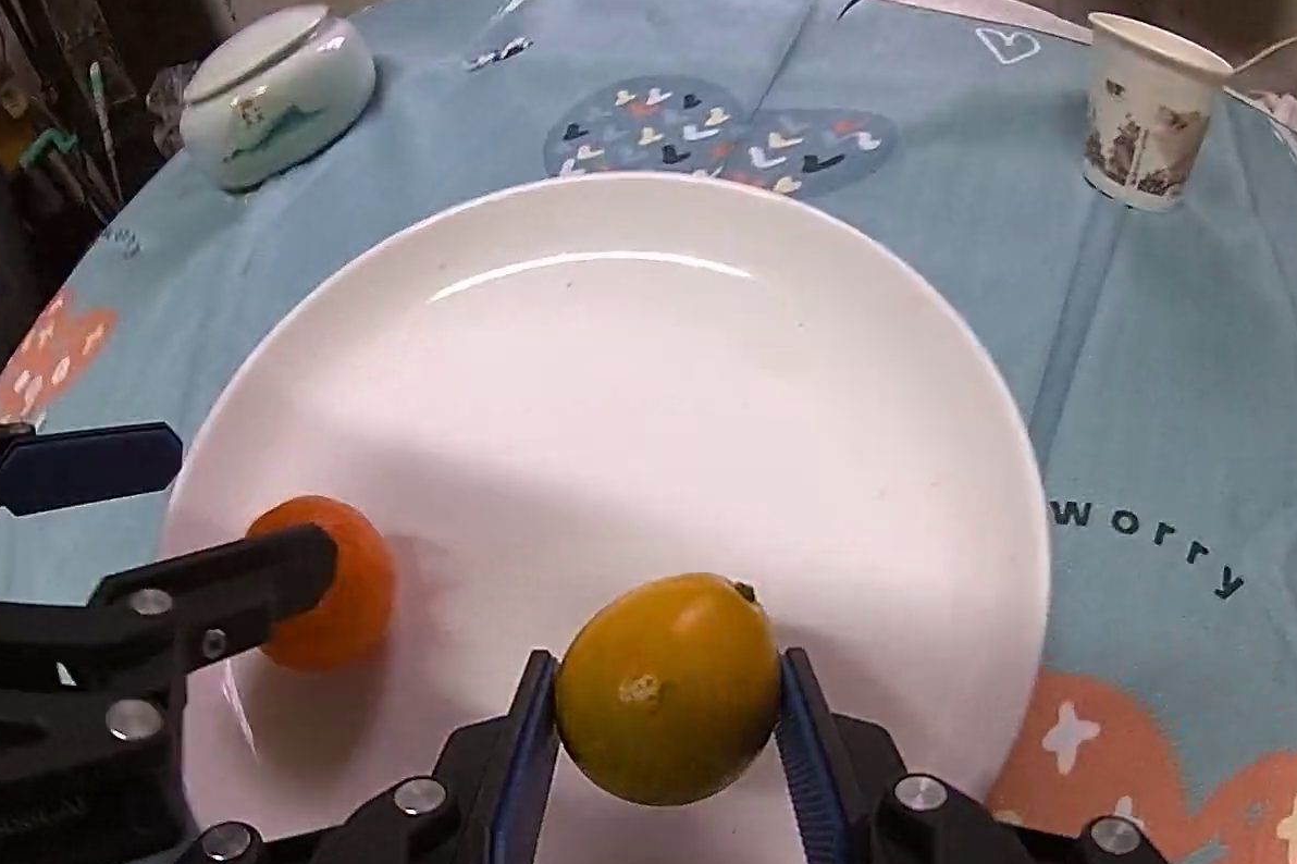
For a 0.67in opening, is the lemon seen at column 670, row 688 narrow enough? Return a boolean.
=> False
